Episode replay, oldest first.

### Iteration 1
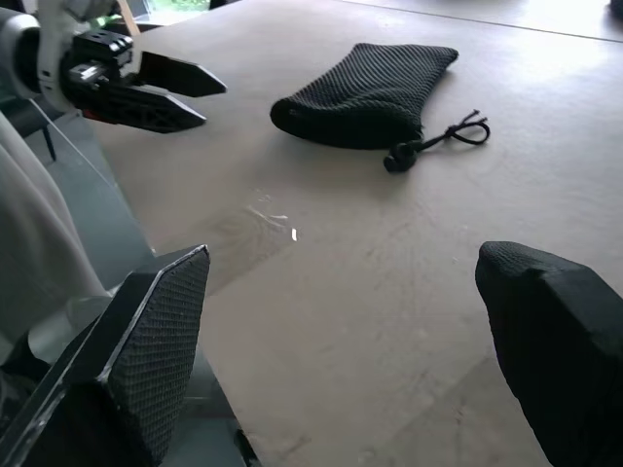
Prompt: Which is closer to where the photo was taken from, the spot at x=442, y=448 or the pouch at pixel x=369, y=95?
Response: the spot at x=442, y=448

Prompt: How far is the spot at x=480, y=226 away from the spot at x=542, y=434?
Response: 13.5 cm

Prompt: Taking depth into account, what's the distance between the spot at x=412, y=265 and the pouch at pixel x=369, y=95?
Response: 13.8 cm

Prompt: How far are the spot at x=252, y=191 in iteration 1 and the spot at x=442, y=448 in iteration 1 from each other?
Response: 18.1 cm

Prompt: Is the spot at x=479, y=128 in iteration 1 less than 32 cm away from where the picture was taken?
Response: yes


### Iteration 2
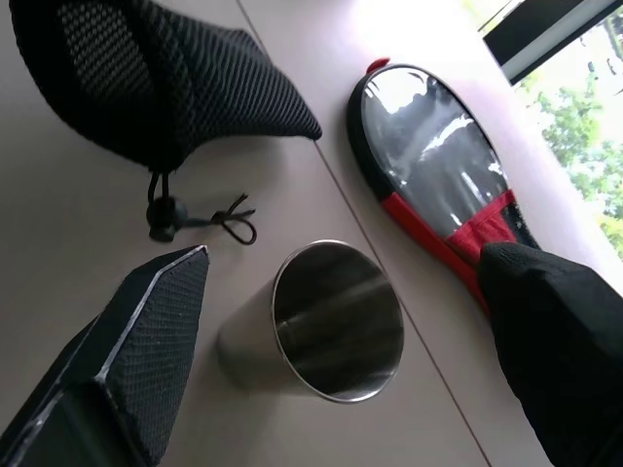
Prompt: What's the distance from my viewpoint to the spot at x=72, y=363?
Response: 5.7 cm

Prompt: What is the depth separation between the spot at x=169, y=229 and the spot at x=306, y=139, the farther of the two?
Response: 15.3 cm

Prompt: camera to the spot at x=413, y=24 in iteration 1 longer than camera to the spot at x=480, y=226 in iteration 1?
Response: yes


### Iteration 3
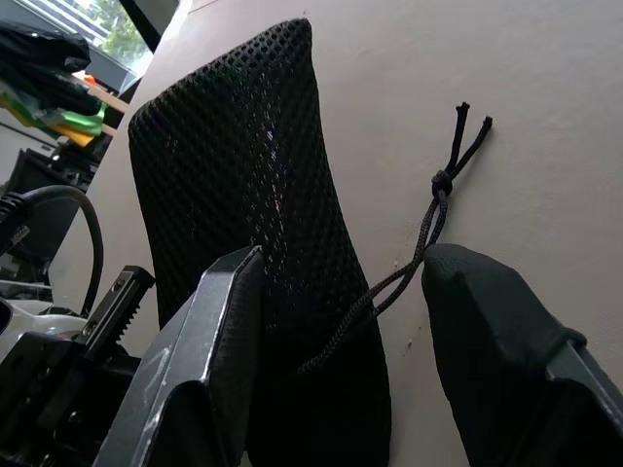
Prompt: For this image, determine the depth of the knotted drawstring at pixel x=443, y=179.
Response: 13.2 cm

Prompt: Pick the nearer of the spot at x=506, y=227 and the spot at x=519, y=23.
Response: the spot at x=506, y=227

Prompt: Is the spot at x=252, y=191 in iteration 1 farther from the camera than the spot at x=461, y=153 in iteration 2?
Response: no

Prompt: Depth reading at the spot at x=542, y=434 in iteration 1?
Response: 7.1 cm


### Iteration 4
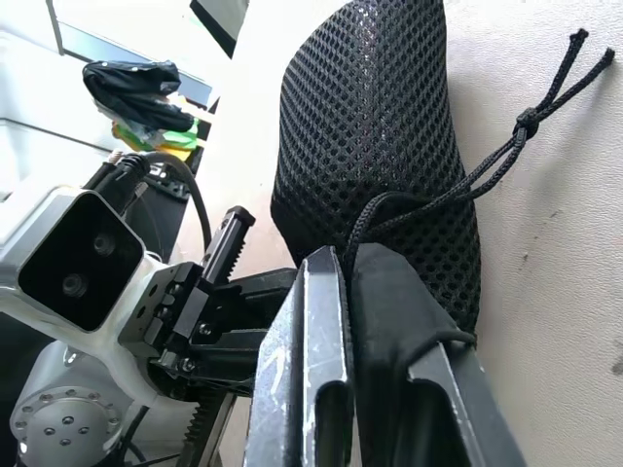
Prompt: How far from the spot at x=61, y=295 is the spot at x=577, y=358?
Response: 16.7 cm

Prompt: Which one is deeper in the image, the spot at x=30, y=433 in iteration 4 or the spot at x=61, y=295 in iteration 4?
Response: the spot at x=30, y=433 in iteration 4

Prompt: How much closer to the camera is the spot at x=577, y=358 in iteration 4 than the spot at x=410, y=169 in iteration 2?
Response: 22.6 cm

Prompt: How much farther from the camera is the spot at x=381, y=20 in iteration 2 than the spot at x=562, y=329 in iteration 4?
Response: 34.7 cm

